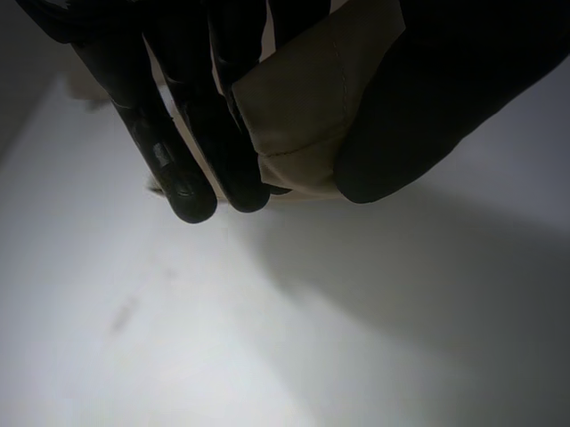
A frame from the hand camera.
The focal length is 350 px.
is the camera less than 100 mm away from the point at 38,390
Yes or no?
No
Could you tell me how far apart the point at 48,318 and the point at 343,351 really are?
Roughly 253 mm
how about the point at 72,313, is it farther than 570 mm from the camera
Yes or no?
No
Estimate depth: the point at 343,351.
Roughly 172 mm
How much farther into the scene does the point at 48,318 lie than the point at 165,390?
Roughly 82 mm
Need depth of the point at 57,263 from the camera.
Roughly 324 mm
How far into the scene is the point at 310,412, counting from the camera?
Roughly 169 mm
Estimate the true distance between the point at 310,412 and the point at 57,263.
Roughly 279 mm
